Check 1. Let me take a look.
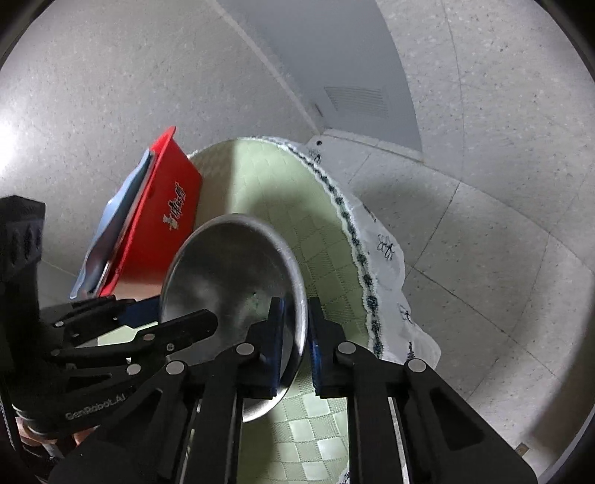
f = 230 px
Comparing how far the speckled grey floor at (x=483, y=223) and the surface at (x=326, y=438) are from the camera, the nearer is the surface at (x=326, y=438).
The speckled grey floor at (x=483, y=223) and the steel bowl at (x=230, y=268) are 111.2 centimetres apart.
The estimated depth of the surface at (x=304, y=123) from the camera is 155.5 centimetres.
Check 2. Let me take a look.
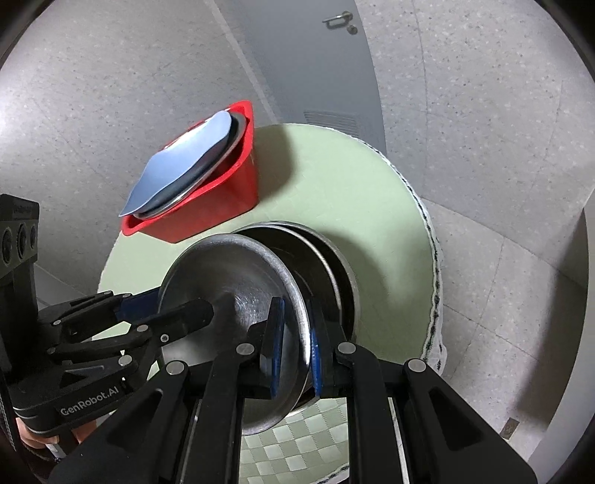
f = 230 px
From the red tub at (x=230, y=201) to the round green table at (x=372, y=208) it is 15.0 centimetres.
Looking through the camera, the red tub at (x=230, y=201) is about 24.5 centimetres away.
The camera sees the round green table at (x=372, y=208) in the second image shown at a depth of 21.6 centimetres.
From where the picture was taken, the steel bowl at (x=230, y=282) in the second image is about 15.9 centimetres away.
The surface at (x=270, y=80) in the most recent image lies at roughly 128.3 centimetres from the camera.
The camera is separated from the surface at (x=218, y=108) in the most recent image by 123.6 centimetres.
